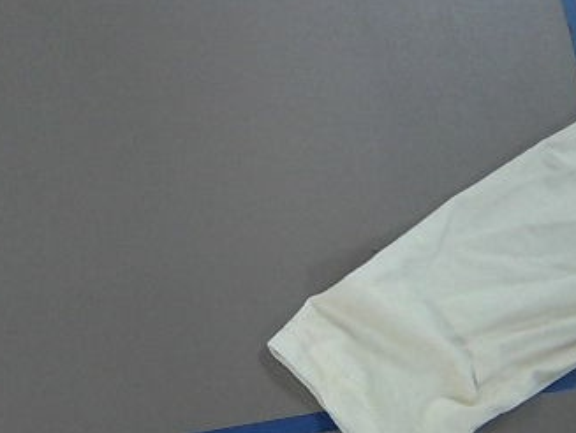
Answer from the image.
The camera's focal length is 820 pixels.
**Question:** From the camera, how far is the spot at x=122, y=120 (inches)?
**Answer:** The z-distance from the camera to the spot at x=122, y=120 is 16.2 in.

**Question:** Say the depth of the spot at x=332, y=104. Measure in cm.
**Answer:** In camera coordinates, the spot at x=332, y=104 has a depth of 43.8 cm.

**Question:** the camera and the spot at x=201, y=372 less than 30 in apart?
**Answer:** Yes

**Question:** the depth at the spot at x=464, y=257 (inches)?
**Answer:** From where the picture was taken, the spot at x=464, y=257 is about 16.8 in away.

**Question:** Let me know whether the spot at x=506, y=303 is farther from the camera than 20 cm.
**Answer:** Yes

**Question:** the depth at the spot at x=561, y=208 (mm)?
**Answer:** From the viewpoint of this photo, the spot at x=561, y=208 is 446 mm away.

